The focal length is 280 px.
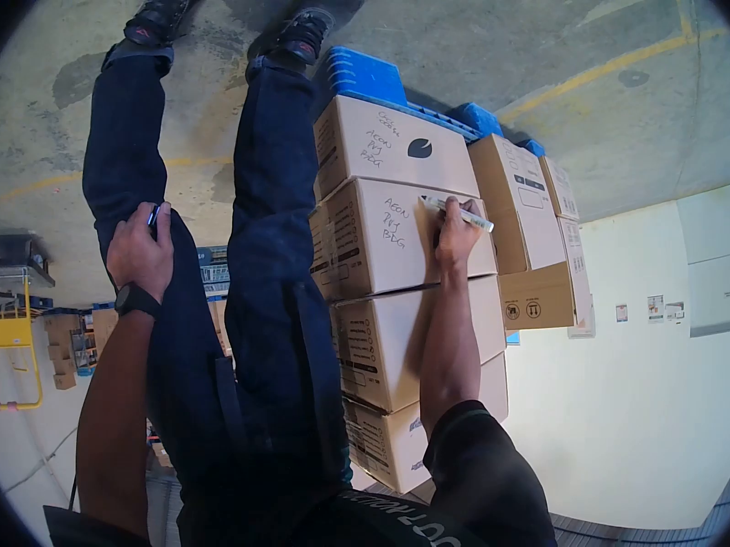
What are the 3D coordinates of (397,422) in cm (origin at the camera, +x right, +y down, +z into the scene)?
(5.0, 23.7, 40.1)

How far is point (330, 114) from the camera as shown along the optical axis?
46.3 centimetres

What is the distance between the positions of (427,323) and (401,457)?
236 mm

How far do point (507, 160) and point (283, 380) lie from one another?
28.68 inches

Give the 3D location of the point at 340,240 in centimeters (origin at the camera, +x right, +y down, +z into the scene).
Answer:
(-4.1, -5.6, 47.4)

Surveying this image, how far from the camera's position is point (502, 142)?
0.648 metres

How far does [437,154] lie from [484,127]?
31.1cm

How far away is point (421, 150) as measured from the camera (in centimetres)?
52.4

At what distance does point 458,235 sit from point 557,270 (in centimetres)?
61.7

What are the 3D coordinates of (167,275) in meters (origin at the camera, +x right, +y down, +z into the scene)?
(-0.252, 0.003, 0.294)

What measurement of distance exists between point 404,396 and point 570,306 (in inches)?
30.34

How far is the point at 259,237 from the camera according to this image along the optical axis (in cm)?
37.3

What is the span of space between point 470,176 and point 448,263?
0.994 ft

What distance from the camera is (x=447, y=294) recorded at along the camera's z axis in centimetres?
42.8

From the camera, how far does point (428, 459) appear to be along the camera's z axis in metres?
0.280

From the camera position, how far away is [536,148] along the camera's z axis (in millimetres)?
971

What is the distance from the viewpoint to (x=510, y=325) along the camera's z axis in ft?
3.219

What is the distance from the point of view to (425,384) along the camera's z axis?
1.220ft
